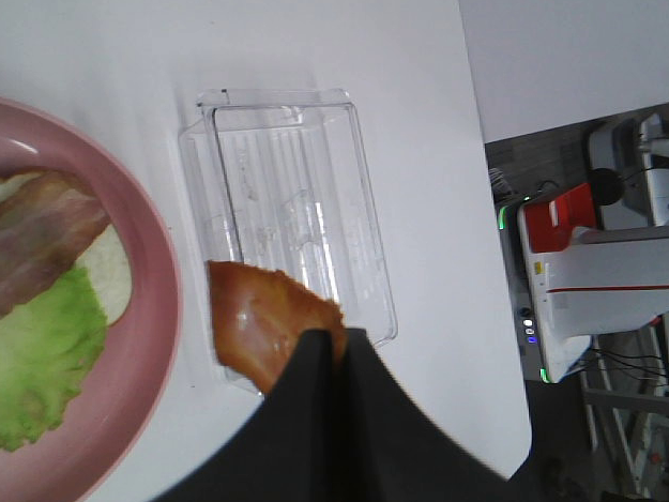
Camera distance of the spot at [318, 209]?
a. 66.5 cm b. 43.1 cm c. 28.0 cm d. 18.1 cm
b. 43.1 cm
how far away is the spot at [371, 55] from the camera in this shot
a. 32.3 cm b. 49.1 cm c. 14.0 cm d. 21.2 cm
b. 49.1 cm
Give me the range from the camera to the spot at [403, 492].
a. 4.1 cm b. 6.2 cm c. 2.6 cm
b. 6.2 cm
